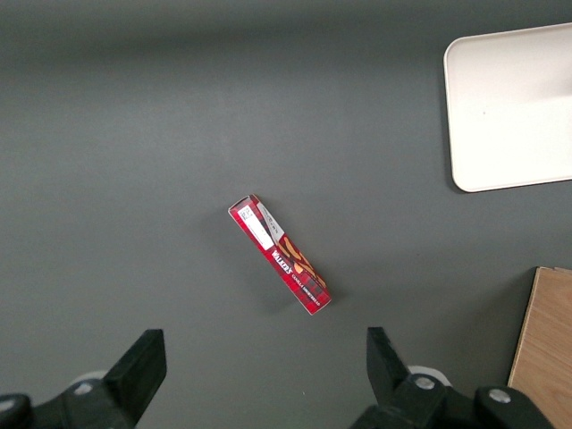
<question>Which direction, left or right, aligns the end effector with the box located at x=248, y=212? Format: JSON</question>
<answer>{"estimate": "left"}</answer>
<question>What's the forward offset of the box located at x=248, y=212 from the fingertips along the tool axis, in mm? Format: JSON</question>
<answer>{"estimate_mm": 370}</answer>
